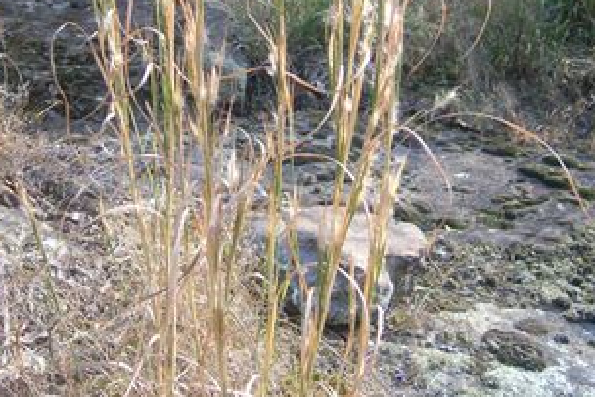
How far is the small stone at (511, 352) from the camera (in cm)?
219.9
